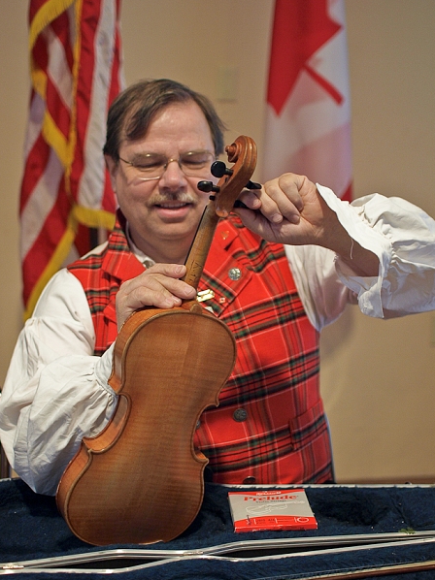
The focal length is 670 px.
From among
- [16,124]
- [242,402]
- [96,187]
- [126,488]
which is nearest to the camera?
[126,488]

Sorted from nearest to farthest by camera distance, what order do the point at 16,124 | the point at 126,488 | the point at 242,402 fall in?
the point at 126,488, the point at 242,402, the point at 16,124

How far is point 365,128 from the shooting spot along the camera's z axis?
97.0 inches

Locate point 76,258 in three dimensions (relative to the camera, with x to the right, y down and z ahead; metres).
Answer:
(-0.41, -0.09, 1.97)

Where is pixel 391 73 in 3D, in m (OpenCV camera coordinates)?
(0.63, -0.78, 2.44)

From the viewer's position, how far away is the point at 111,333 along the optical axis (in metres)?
1.26

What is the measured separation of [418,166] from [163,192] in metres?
1.51

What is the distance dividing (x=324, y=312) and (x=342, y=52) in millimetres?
1019

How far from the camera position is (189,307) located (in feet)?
3.25

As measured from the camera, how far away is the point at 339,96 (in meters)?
2.06

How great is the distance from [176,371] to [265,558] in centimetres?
29

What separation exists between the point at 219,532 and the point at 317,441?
0.39m

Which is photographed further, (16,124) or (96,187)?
(16,124)

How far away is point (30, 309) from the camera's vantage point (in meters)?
1.96

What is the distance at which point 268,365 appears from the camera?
4.26 ft

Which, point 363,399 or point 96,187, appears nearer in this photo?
point 96,187

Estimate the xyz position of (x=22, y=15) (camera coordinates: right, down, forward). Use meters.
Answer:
(-0.64, -0.91, 2.26)

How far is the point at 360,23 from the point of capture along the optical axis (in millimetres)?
2403

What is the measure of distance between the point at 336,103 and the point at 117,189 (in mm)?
950

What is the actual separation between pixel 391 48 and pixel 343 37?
1.50ft

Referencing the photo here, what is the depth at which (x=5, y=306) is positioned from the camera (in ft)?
7.86

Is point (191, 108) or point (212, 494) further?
point (191, 108)

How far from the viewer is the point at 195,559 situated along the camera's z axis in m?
0.91
